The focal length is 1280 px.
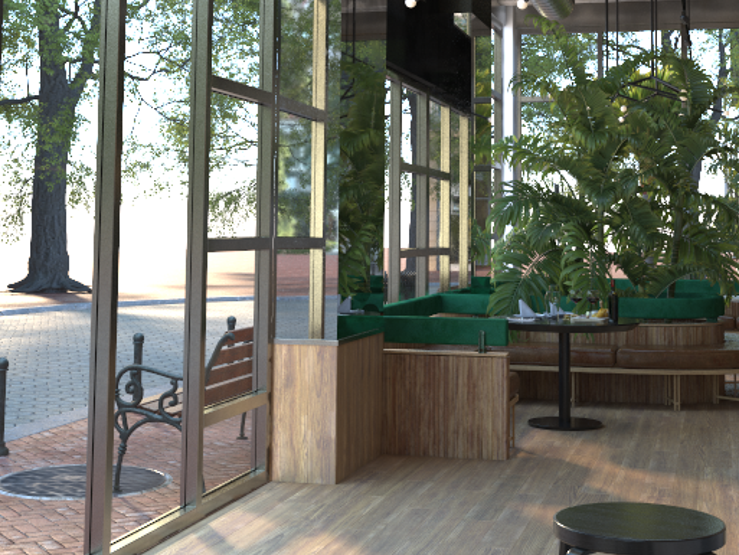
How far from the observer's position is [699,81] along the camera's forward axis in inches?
439

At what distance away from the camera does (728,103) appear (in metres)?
14.5

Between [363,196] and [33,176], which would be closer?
[33,176]

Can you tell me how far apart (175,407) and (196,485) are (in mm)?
414

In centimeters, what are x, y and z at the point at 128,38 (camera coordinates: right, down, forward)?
(-106, -104, 553)

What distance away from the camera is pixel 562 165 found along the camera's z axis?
1114cm

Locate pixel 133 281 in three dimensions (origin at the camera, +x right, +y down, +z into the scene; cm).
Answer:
(-104, 1, 568)

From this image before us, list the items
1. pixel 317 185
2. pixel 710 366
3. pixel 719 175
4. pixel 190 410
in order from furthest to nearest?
pixel 719 175
pixel 710 366
pixel 317 185
pixel 190 410

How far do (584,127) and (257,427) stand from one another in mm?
4868

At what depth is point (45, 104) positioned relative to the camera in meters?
4.87

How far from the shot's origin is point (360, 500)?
6.80m

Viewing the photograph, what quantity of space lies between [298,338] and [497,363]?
1399mm

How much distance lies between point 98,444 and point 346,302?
227 centimetres

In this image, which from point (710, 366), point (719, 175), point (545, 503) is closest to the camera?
point (545, 503)

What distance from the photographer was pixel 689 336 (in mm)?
10585

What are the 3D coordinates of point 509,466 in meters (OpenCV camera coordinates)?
(0.83, 1.10, 7.79)

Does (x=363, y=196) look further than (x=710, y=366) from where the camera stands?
No

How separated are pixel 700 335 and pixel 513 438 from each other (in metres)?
2.86

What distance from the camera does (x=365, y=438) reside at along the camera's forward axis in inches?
307

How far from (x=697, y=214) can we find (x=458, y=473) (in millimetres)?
7996

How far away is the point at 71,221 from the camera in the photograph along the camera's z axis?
5.11 metres

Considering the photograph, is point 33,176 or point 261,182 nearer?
point 33,176

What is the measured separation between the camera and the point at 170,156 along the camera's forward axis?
601 centimetres
